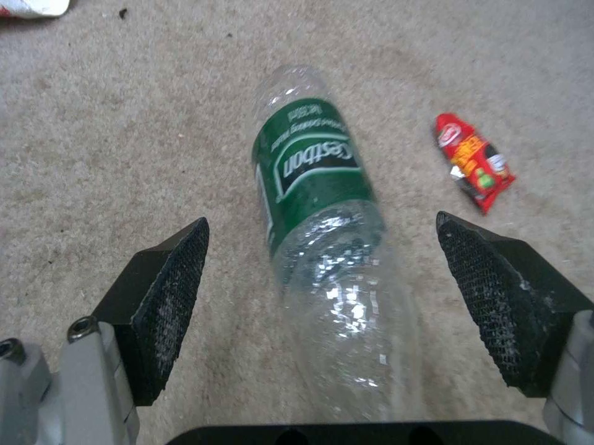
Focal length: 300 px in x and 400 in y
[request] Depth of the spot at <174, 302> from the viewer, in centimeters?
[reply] 10 centimeters
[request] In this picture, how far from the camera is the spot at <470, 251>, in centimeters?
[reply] 11 centimeters
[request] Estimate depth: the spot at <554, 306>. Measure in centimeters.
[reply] 8 centimeters
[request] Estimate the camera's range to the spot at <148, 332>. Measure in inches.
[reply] 3 inches
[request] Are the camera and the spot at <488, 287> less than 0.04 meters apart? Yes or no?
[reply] no
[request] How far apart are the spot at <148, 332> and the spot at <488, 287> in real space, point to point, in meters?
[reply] 0.10 meters
